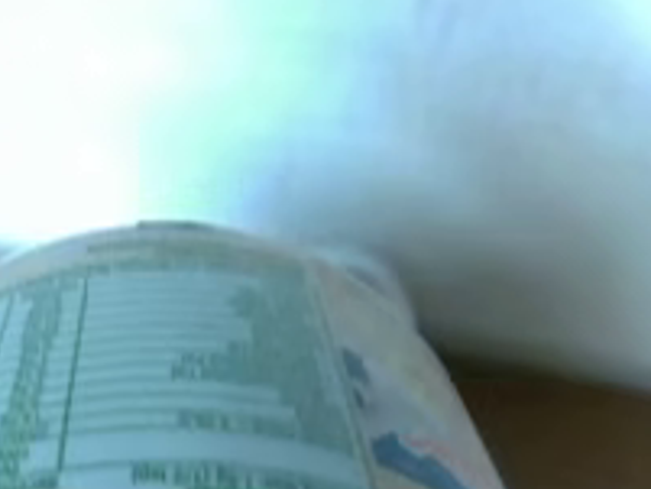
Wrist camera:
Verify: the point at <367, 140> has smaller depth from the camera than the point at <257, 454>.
nope

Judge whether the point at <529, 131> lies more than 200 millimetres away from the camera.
yep

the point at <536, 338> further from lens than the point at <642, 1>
yep

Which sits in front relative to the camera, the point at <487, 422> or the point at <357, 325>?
point at <357, 325>

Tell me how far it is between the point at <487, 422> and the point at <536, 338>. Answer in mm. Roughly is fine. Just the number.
39

